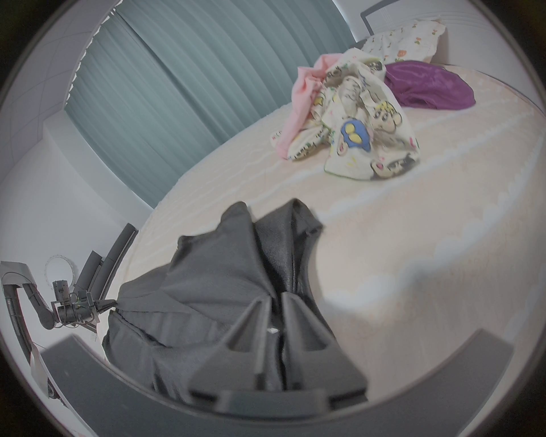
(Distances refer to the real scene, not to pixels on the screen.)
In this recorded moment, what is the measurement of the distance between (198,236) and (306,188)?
20.1 centimetres

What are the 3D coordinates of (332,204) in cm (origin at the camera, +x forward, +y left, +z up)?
(13.5, -5.8, 1.4)

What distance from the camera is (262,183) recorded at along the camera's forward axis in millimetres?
235

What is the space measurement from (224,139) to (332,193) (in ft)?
5.239

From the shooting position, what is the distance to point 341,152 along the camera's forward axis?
5.33 inches

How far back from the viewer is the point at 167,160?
1.580m

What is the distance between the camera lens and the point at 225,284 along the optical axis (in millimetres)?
147

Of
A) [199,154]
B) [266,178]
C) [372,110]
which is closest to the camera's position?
[372,110]

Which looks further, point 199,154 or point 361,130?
point 199,154

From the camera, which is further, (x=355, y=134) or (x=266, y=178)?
(x=266, y=178)

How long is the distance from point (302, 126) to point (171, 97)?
1756mm

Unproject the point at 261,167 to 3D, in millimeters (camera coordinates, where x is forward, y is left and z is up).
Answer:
(282, 22, 102)

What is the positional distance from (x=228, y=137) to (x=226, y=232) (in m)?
1.510

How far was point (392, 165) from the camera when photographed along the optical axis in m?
0.108

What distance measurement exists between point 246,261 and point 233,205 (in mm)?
111

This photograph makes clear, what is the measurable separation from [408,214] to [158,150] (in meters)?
2.255

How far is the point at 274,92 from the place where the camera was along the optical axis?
1.073m

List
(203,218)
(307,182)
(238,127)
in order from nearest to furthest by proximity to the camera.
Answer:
(307,182)
(203,218)
(238,127)

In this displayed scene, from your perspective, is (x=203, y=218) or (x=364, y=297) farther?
(x=203, y=218)

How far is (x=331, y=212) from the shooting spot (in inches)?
5.12

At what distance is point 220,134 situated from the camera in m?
1.357

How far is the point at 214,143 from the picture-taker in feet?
4.682

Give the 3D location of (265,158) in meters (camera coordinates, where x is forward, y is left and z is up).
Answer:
(0.306, 0.016, 0.131)
